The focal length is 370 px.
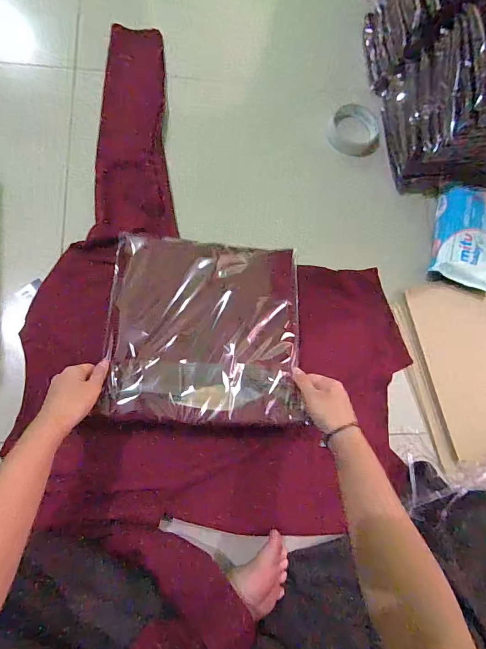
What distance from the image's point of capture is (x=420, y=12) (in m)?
0.63

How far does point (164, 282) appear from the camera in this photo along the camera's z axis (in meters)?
0.51

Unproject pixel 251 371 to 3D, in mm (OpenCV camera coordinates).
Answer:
(8, 62, 472)

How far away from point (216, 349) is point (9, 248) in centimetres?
33.2

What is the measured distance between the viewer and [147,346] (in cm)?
46.9

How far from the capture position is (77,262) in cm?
51.3

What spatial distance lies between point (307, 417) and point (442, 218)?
16.81 inches

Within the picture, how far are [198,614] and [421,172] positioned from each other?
69.2cm

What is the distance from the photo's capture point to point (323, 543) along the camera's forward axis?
1.610 ft

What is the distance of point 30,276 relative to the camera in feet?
1.62

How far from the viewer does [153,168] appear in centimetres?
55.1

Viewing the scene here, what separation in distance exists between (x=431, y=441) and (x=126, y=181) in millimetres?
598

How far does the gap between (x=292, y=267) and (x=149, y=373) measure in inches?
10.55

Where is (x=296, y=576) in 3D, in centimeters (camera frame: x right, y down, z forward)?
(6.7, 33.2, 47.7)

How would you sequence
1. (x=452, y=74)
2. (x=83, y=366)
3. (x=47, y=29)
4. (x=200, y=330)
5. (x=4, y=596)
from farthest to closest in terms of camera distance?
(x=47, y=29) → (x=452, y=74) → (x=200, y=330) → (x=83, y=366) → (x=4, y=596)

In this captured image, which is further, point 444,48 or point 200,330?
point 444,48

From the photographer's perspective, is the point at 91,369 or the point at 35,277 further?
the point at 35,277

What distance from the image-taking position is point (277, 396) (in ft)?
1.52

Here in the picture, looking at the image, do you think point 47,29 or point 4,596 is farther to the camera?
point 47,29

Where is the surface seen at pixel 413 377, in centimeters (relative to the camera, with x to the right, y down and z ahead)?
(25.5, 8.3, 58.8)

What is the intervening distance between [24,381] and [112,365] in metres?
0.13

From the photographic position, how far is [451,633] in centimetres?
29.1

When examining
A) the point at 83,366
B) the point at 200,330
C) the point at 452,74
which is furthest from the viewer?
the point at 452,74
